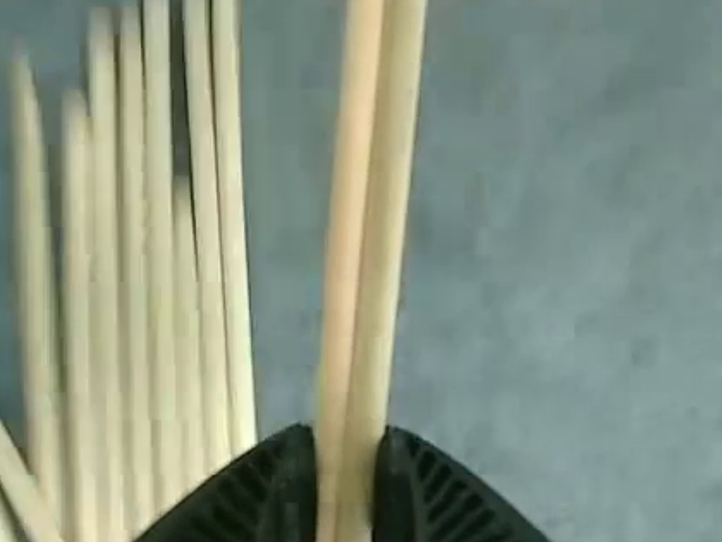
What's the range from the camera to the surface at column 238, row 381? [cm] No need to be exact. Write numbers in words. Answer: nineteen centimetres
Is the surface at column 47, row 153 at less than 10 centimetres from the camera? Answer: no
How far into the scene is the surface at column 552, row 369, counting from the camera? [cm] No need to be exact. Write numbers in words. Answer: twenty centimetres
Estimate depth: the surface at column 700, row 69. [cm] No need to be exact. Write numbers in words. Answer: twenty-one centimetres
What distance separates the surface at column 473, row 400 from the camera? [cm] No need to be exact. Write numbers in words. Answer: nineteen centimetres
